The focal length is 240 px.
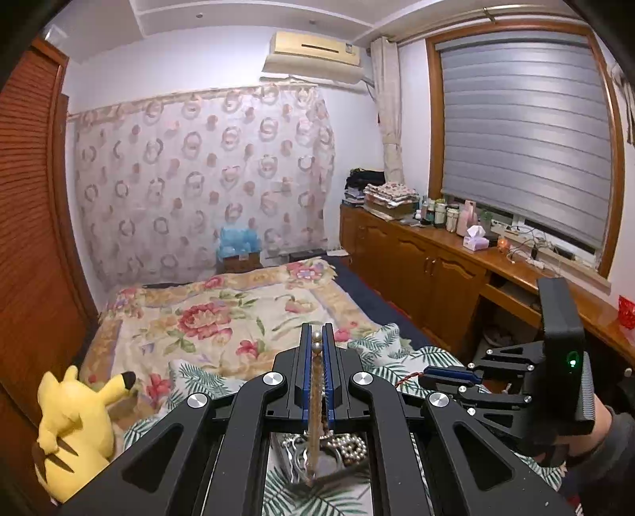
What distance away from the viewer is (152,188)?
1.522 m

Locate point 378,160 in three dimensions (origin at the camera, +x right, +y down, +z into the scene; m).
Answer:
(0.599, -1.084, 2.193)

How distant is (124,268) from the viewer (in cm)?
161.7

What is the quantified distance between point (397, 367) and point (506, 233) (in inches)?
54.66

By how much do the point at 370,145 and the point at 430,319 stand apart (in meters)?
1.702

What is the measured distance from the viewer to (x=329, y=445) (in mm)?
290

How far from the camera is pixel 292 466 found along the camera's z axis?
263mm

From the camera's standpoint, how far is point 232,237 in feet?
6.404

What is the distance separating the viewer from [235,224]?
196.5 centimetres

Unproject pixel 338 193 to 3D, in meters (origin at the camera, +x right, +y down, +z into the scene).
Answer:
(0.198, -0.724, 2.235)

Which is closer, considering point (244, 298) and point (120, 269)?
point (244, 298)

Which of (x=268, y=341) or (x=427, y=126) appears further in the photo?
(x=427, y=126)

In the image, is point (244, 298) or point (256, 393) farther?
point (244, 298)

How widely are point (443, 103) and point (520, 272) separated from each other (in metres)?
1.442

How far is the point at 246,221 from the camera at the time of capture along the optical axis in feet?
6.542

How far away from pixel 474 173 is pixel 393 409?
6.262 ft

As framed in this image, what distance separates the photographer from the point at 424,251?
1478 millimetres
